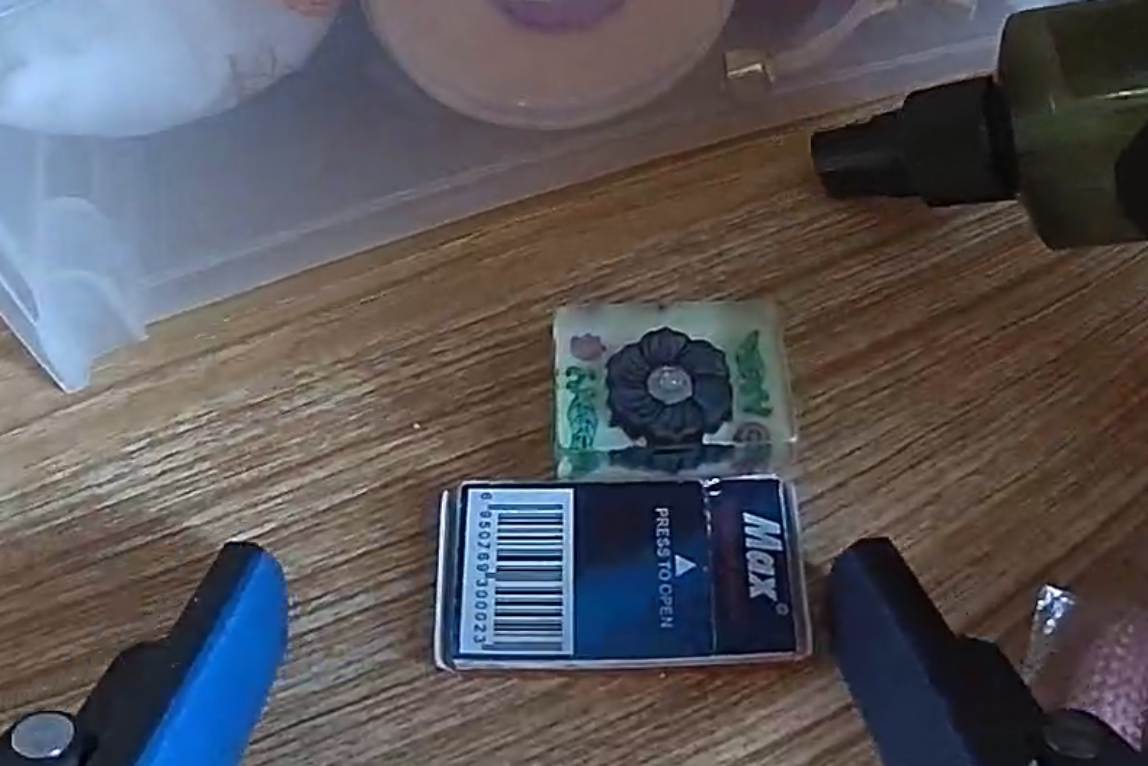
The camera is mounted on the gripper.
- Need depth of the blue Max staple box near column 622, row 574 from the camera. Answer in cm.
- ~11.6 cm
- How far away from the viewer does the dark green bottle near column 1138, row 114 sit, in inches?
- ~4.0 in
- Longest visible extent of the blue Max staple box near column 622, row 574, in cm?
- ~5.0 cm
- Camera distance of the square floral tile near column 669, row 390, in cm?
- ~12.7 cm
